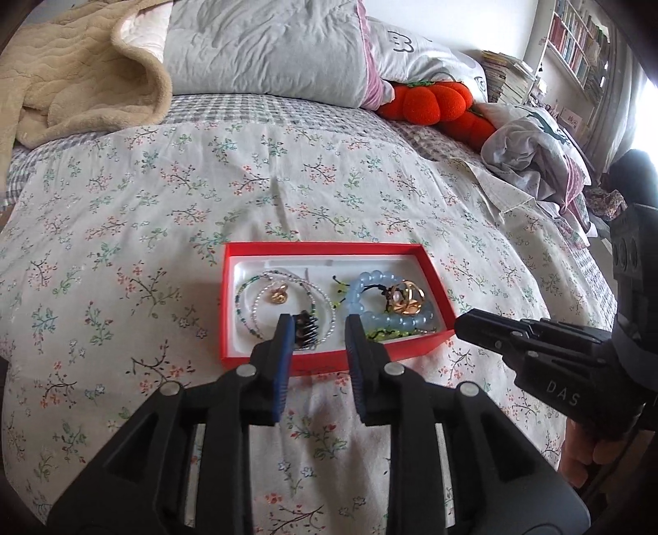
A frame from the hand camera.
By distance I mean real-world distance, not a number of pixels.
[INFO] d(the spot at (226,171), the spot at (368,111)): 56.3 centimetres
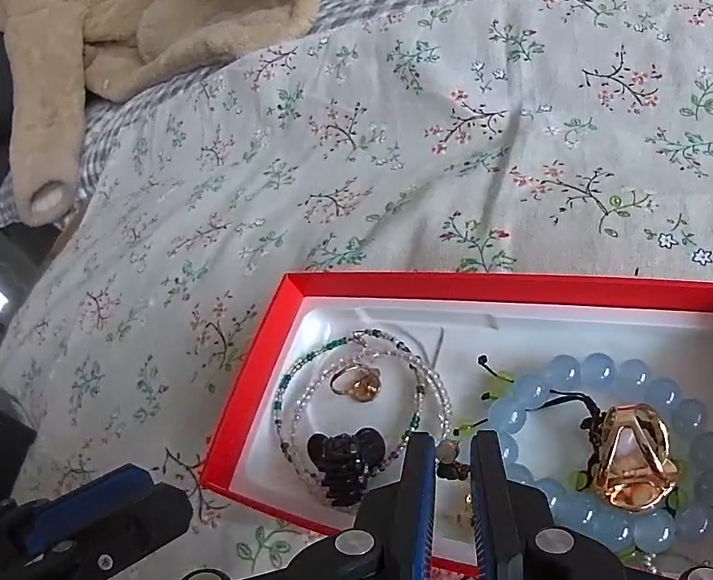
[INFO] d(the spot at (158,368), the spot at (362,278)): 18.0 centimetres
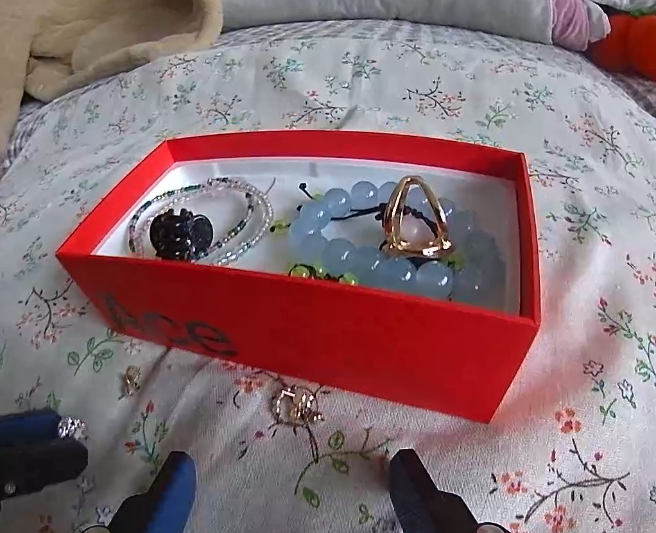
[INFO] d(the spot at (255,399), the spot at (472,508)): 8.6 centimetres
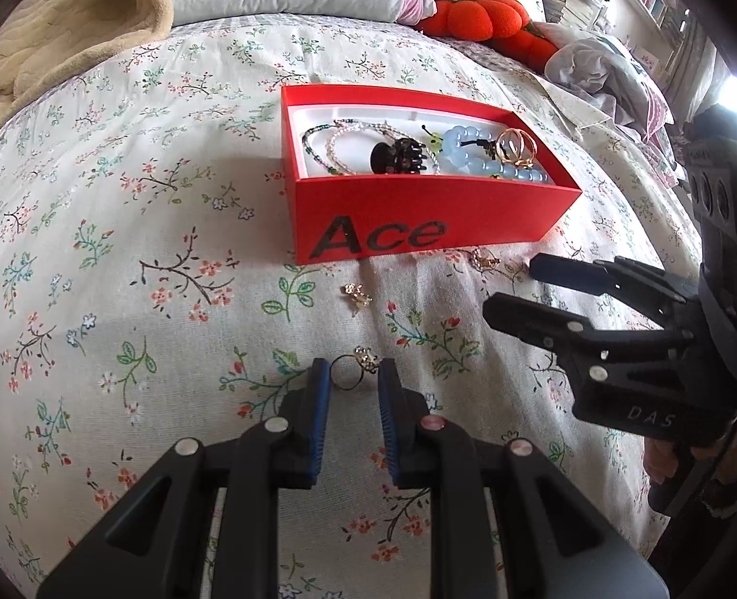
[INFO] d(the spot at (510,412), the spot at (236,66)): 41.7 centimetres
